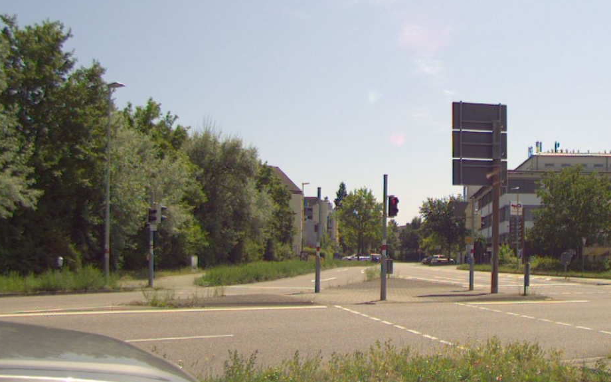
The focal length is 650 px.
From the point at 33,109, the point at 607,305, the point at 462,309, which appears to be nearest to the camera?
the point at 462,309

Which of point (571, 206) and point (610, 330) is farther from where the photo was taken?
point (571, 206)

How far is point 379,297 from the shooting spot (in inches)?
712

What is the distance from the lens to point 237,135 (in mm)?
44721

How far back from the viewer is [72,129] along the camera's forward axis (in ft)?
89.6

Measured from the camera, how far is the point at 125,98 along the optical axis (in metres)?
36.2

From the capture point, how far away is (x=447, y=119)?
23815mm

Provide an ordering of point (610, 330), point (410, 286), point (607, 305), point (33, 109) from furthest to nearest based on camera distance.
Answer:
point (33, 109)
point (410, 286)
point (607, 305)
point (610, 330)

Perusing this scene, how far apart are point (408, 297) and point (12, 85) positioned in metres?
17.1

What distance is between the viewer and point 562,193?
57.4m

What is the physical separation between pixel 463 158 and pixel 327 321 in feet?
43.7

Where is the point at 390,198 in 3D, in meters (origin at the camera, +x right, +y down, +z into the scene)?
(2.53, 0.21, 19.09)

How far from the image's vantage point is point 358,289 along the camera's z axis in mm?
21048

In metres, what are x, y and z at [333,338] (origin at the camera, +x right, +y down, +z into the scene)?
(0.45, 2.21, 10.09)

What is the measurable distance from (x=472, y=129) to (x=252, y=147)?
76.9 feet

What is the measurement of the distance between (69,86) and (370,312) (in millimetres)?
17423

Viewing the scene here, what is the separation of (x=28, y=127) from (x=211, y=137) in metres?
19.9

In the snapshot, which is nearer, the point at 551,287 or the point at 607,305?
the point at 607,305

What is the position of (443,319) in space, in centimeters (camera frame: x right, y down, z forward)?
(283, 250, 1292)

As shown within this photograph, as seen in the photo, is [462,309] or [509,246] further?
[509,246]

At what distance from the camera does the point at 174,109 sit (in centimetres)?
3873

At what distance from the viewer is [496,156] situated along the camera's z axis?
78.5ft

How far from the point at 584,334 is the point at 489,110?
1419 centimetres
